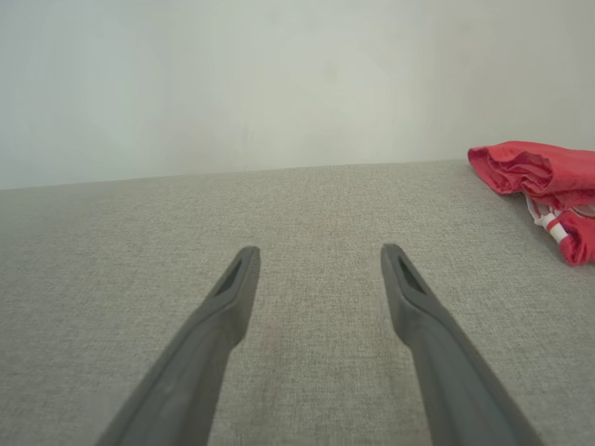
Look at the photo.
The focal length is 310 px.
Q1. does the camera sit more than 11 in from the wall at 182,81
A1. Yes

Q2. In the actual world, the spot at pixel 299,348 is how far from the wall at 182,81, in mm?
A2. About 461 mm

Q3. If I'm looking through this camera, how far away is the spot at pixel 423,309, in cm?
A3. About 7.7 cm

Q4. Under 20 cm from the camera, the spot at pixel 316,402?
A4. Yes

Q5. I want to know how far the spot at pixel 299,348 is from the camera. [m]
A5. About 0.143 m

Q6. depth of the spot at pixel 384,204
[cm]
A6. About 24.9 cm

